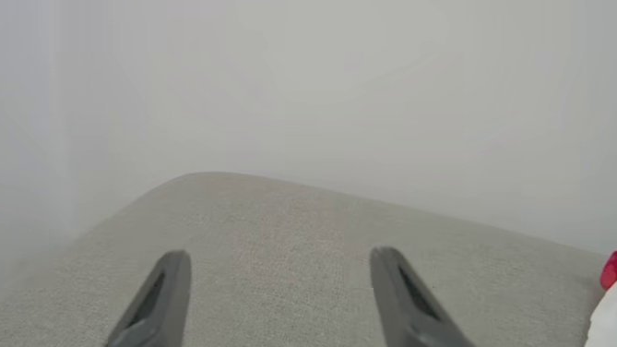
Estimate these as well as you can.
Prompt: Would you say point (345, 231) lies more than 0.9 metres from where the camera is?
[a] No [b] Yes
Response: a

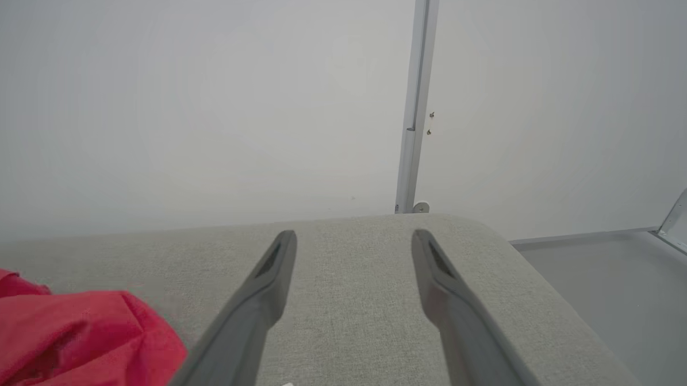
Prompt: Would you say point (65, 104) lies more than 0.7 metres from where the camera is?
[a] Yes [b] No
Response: b

